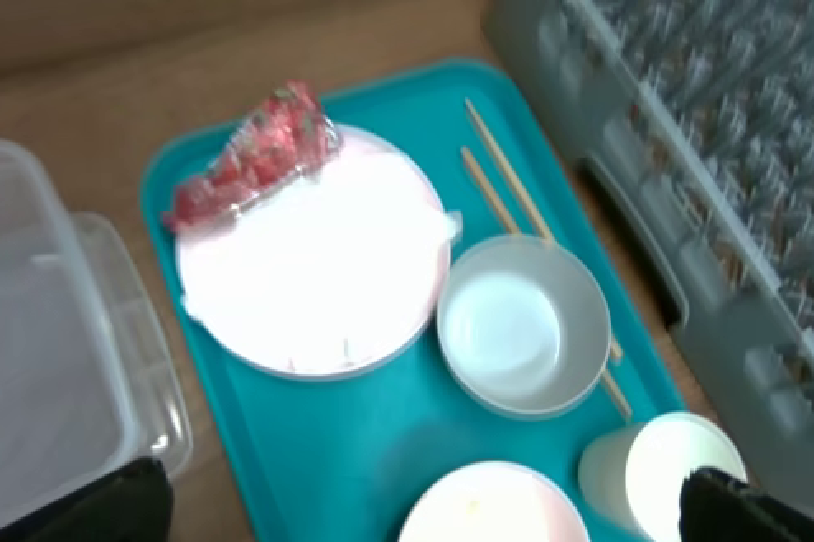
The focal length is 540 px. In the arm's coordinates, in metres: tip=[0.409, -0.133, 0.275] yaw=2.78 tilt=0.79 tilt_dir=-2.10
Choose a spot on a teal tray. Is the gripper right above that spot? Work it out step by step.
Teal tray: pixel (340, 447)
Going straight down, the gripper lands at: (354, 475)
Gap right in the picture ~ -0.010 m
Gap up in the picture ~ 0.018 m
Picture right, in the arm's axes = (cos(yaw), sin(yaw)) = (cos(2.78), sin(2.78)) = (-0.935, 0.354)
Picture up, in the arm's axes = (-sin(yaw), cos(yaw)) = (-0.354, -0.935)
Move = gap right * picture right + gap up * picture up = -0.010 * (-0.935, 0.354) + 0.018 * (-0.354, -0.935) = (0.003, -0.020) m
Target = tip + move = (0.409, -0.133) + (0.003, -0.020) = (0.412, -0.153) m
Length of the move = sqrt(0.003**2 + (-0.020)**2) = 0.02022 m
Lined up (within 0.02 m)? 0.02022 >= 0.02, so no
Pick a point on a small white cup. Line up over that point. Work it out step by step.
Small white cup: pixel (641, 460)
Going straight down, the gripper lands at: (354, 475)
Gap right in the picture ~ 0.158 m
Gap up in the picture ~ 0.010 m
Picture right, in the arm's axes = (cos(yaw), sin(yaw)) = (cos(2.78), sin(2.78)) = (-0.935, 0.354)
Picture up, in the arm's axes = (-sin(yaw), cos(yaw)) = (-0.354, -0.935)
Move = gap right * picture right + gap up * picture up = 0.158 * (-0.935, 0.354) + 0.010 * (-0.354, -0.935) = (-0.151, 0.047) m
Target = tip + move = (0.409, -0.133) + (-0.151, 0.047) = (0.258, -0.086) m
Length of the move = sqrt((-0.151)**2 + 0.047**2) = 0.158 m
Already lined up (within 0.02 m)? 0.158 >= 0.02, so no
